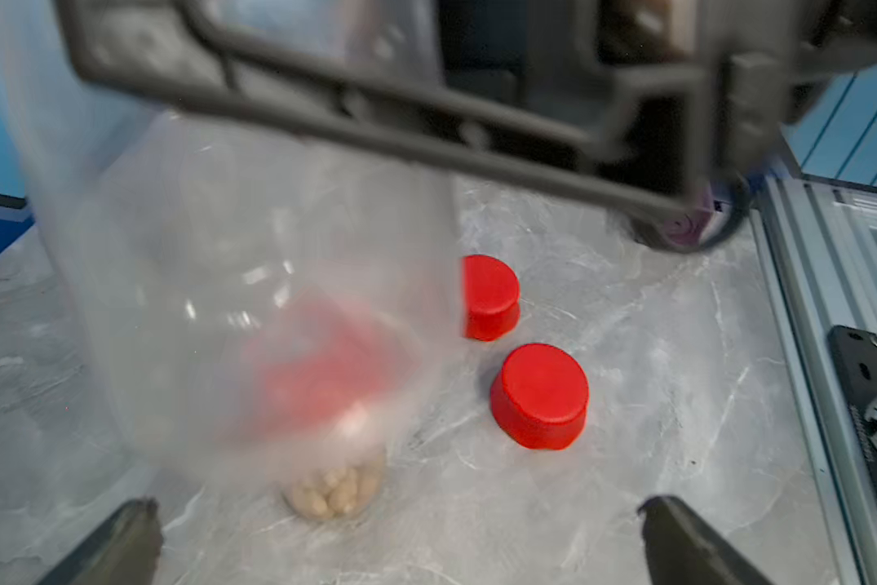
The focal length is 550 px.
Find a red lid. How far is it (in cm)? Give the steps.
Pixel: (539, 394)
Opposite edges: (491, 390), (587, 402)
Size in pixels = sqrt((587 - 491)**2 + (402 - 390)**2) = 97 px
Real size ~ 6.8 cm
Depth = focal length * real size / size in pixels = 550 * 6.8 / 97 = 38.6 cm
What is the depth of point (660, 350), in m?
0.466
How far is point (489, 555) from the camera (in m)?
0.348
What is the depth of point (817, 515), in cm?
37.4
